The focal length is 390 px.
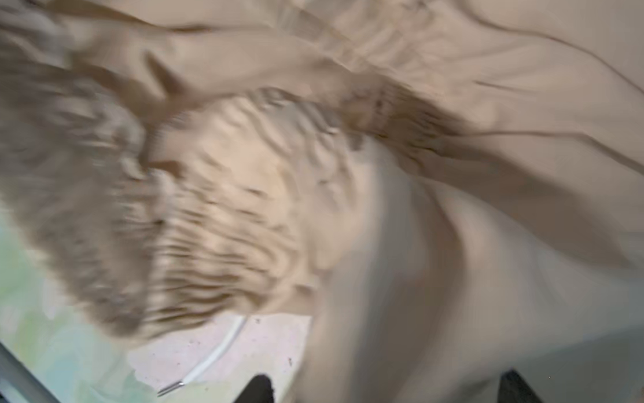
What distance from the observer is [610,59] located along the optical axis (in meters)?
0.13

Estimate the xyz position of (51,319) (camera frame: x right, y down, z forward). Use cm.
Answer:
(-19.2, 7.8, 32.3)

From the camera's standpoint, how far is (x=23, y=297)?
33.3cm

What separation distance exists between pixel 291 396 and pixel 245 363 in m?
0.18

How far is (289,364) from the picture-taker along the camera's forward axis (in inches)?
10.38

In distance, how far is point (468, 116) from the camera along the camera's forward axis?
169 mm

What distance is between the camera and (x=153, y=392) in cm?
29.0

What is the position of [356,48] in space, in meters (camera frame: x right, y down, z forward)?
(0.014, -0.056, 0.150)

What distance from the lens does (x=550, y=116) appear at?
151 mm

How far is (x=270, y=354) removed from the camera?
0.27m

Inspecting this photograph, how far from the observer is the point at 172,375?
288mm

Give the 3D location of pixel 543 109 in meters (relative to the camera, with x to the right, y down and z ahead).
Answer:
(0.094, -0.036, 0.152)

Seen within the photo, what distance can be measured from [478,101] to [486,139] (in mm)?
17

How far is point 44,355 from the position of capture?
0.32 m
